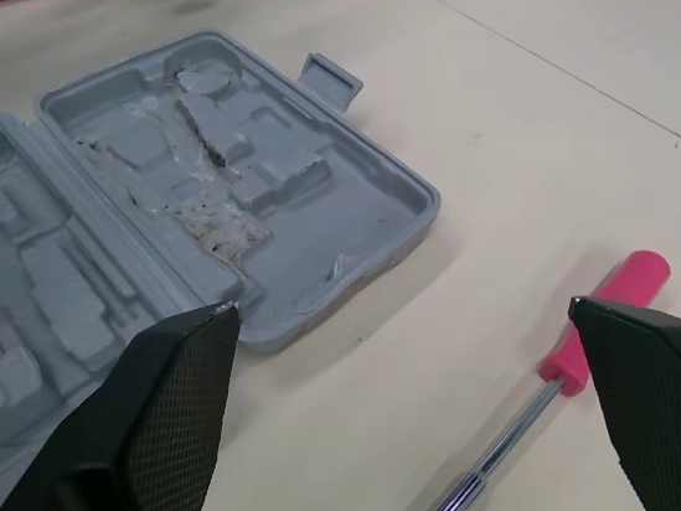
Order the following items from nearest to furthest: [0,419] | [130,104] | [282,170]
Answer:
[0,419] → [282,170] → [130,104]

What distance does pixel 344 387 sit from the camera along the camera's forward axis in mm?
201

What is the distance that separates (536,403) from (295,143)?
0.179 meters

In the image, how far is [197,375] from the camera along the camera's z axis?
0.259 ft

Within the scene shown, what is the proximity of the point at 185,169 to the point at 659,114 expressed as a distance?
0.313 meters

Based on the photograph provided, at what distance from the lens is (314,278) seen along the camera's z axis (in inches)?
8.82

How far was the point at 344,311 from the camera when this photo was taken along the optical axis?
22.2 centimetres

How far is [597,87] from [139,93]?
30.8 cm

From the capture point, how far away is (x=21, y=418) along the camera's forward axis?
0.584 ft

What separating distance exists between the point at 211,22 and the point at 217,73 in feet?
0.282

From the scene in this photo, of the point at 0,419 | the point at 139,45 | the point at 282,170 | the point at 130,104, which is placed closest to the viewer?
the point at 0,419

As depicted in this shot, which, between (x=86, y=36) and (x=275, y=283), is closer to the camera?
(x=275, y=283)

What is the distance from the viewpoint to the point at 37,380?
183 millimetres

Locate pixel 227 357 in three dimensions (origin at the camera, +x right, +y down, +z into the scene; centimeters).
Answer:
(-2.2, 2.0, 9.5)

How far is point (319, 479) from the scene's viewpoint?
182mm

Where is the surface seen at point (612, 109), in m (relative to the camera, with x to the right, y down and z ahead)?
(0.187, -0.100, 0.328)

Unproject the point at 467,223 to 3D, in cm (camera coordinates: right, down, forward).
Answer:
(6.7, -1.7, 25.7)

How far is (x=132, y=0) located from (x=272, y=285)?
288 mm

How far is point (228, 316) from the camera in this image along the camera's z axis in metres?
0.096

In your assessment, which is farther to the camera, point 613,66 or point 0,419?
point 613,66

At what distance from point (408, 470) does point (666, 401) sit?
134 millimetres

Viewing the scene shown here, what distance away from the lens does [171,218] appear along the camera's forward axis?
0.230 metres

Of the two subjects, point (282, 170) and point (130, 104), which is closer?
point (282, 170)
